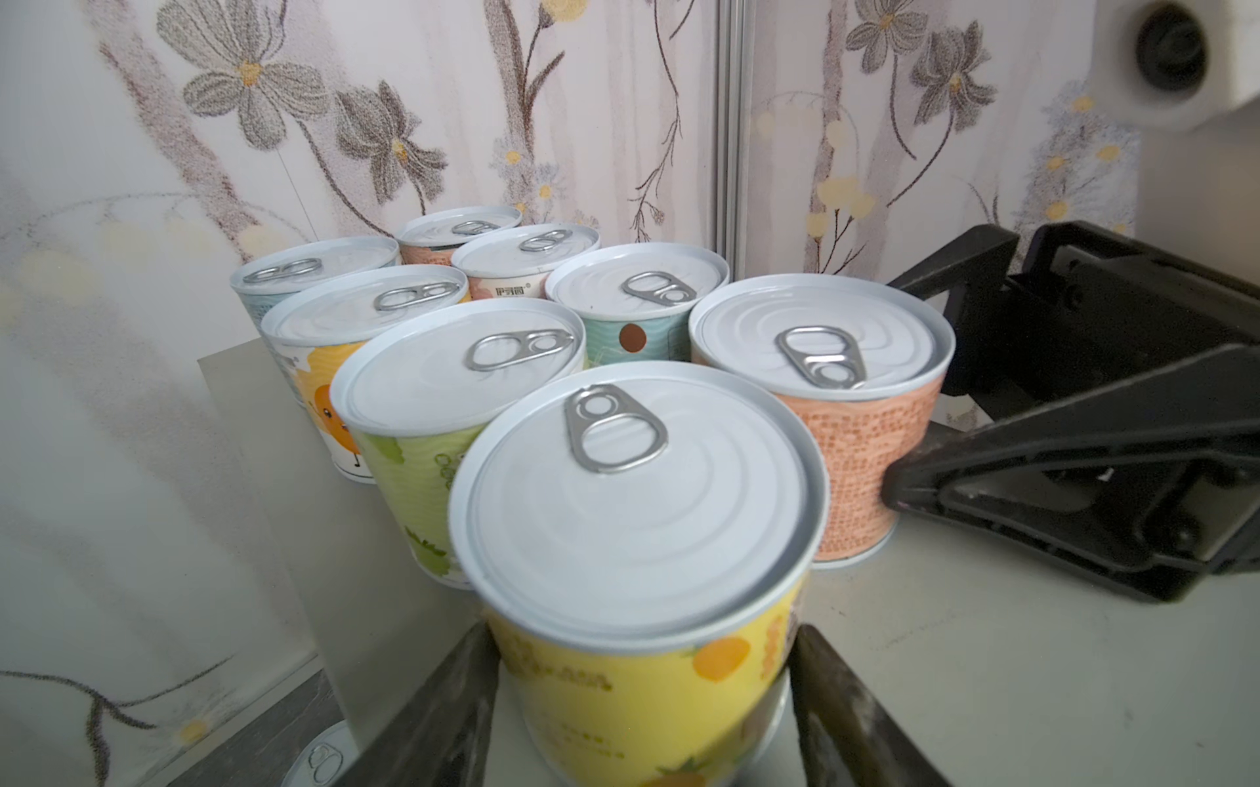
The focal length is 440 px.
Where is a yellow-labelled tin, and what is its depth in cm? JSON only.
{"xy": [634, 510], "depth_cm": 8.2}
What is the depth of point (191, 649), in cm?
42.6
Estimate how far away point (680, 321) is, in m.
0.151
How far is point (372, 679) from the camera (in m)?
0.121
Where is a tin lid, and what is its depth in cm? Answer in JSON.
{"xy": [320, 758], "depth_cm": 35.7}
